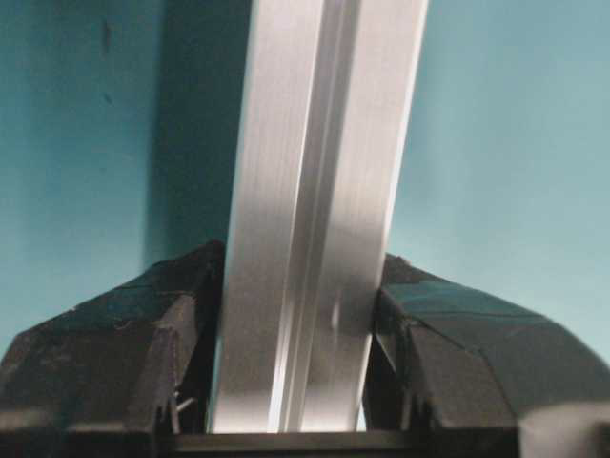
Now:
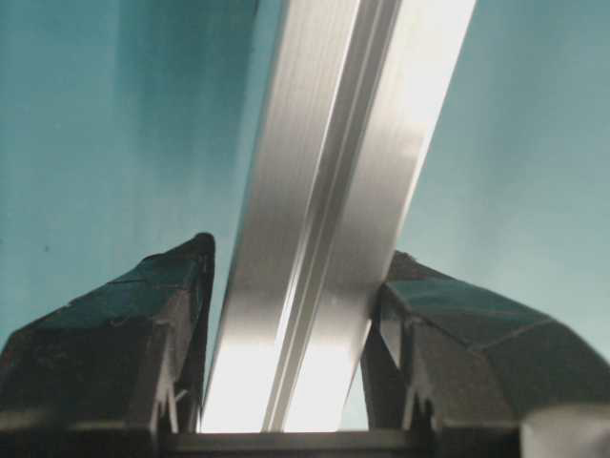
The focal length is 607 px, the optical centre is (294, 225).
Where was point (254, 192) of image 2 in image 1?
moved
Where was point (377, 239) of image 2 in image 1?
moved
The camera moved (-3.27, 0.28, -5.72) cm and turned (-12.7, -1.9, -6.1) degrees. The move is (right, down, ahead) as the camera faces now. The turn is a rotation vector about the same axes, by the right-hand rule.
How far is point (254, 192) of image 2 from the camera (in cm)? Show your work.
Same point in image 1: it moved, so can't triangulate
Depth ≈ 11.2 cm
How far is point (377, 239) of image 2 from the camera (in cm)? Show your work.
Same point in image 1: it moved, so can't triangulate
Depth ≈ 11.6 cm
